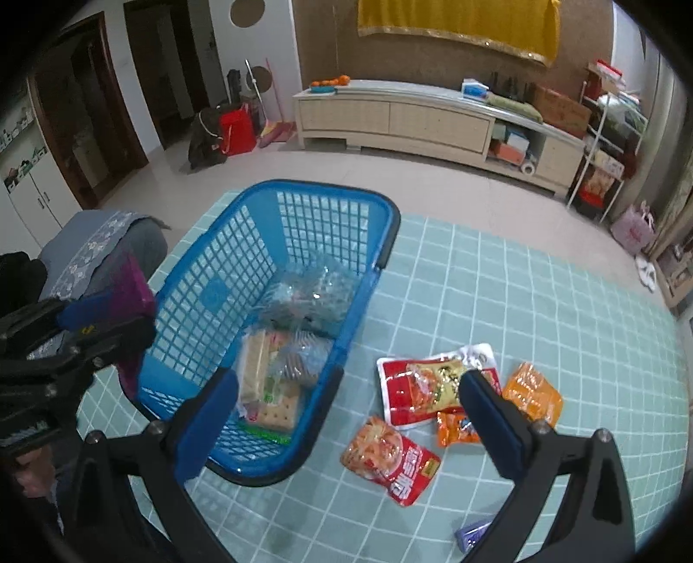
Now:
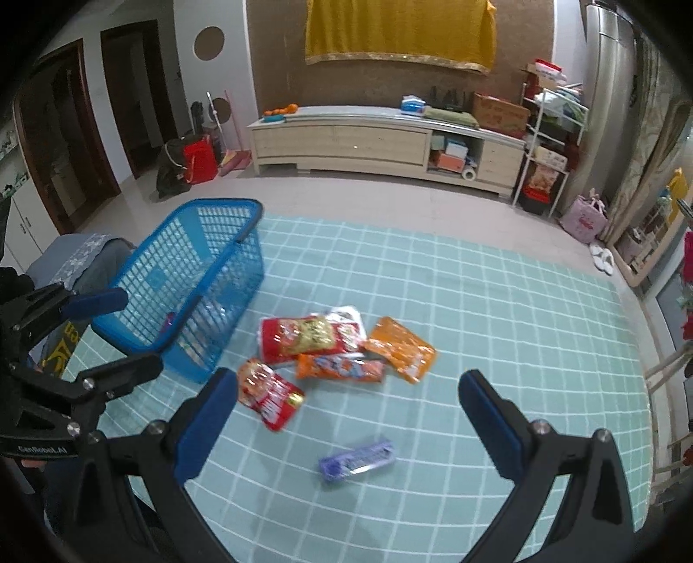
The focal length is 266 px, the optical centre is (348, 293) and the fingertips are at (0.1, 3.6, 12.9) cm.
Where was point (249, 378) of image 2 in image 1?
[372, 447]
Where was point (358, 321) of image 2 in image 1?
[494, 365]
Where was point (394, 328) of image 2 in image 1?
[530, 374]
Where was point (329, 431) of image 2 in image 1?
[465, 499]
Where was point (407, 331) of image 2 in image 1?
[539, 377]
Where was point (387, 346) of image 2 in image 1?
[523, 396]
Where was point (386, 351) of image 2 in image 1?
[523, 402]
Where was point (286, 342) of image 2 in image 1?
[421, 397]
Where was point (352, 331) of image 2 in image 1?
[491, 379]
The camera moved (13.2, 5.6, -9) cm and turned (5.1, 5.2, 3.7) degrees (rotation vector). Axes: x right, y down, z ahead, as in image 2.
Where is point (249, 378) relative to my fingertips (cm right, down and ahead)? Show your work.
Match in image 1: (372, 447)
Lens distortion: too large to triangulate
Depth by eye ≈ 29.2 cm
Right of the camera ≈ -11.9 cm
Down from the camera ≈ 10.2 cm
Offset = (right, down, depth) - fingertips = (-11.9, 10.2, 29.2) - (0.1, 3.6, 12.9) = (-12.0, 6.6, 16.3) cm
Between the fingers? no
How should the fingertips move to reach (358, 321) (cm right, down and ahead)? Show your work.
Match in image 1: (494, 365)
Lens distortion: too large to triangulate
Depth by eye ≈ 35.4 cm
Right of the camera = (x - centre x) * depth / focal length = (358 - 348) * 35.4 / 266 = 1.3 cm
Down from the camera = (y - centre y) * depth / focal length = (321 - 293) * 35.4 / 266 = 3.7 cm
Offset = (right, down, depth) - fingertips = (1.3, 3.7, 35.4) - (0.1, 3.6, 12.9) = (1.2, 0.1, 22.5) cm
Between the fingers? no
